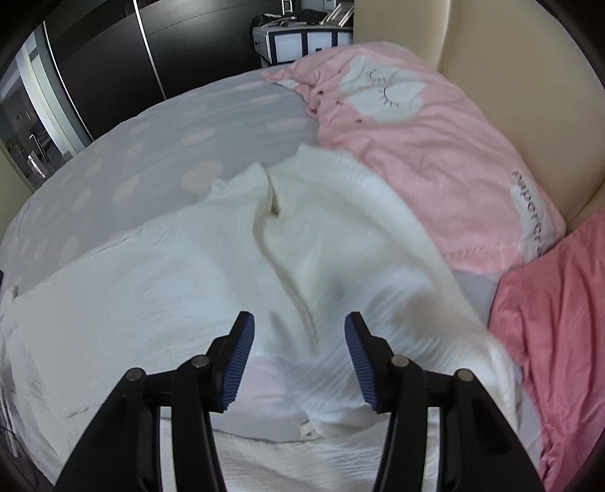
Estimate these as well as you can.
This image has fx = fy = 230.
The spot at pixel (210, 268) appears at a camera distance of 23 cm.
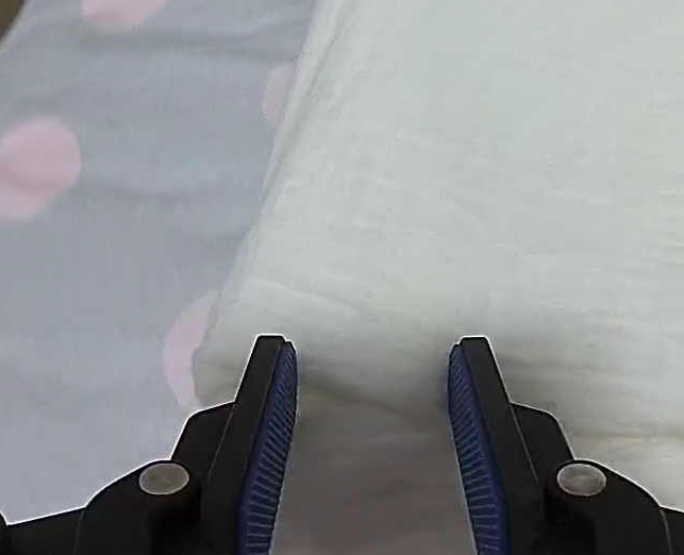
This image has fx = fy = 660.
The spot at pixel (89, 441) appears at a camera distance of 29 cm.
